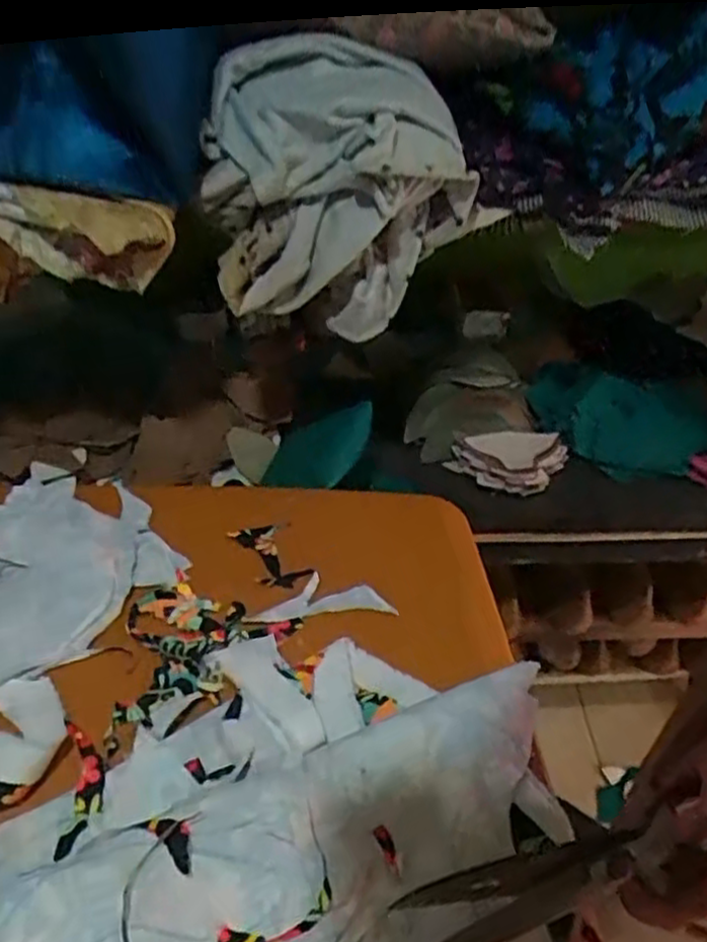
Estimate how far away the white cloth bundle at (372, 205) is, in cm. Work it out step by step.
Edge pixels: (200, 207), (508, 209)
Actual size ≈ 22.6 cm
Size in pixels = √((508 − 200)² + (209 − 207)²) = 308 px
Focal length ≈ 750 px
Depth = focal length × actual size ÷ size in pixels = 750 × 22.6 ÷ 308 = 55.0 cm
